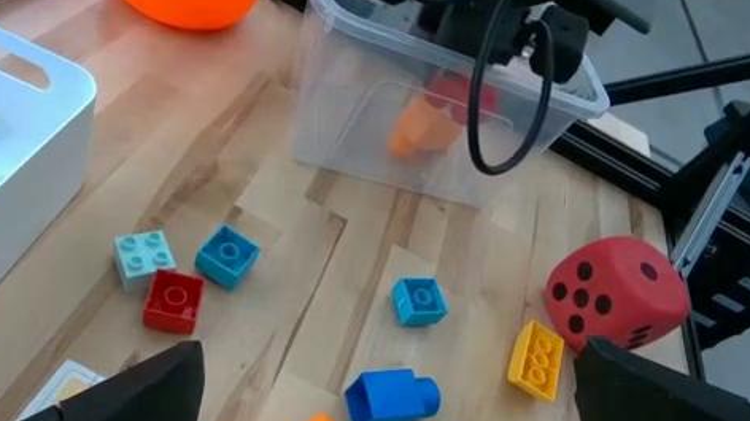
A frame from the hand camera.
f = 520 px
Q1. From the camera's view, to catch the red plastic two-stud brick located at <170, 305> before it topples sideways into the pink-red die located at <615, 294>, put the support on its left or right side?
A1. right

Q2. To nest the red plastic two-stud brick located at <170, 305> onto the pink-red die located at <615, 294>, which horizontal direction must the red plastic two-stud brick located at <170, 305> move as the camera sees it: left or right?
A2. right

Q3. With y growing downward, would a filter keeping objects whose y is greater than the y of the pink-red die located at <615, 294> keep the blue brick located at <393, 397>?
A3. yes

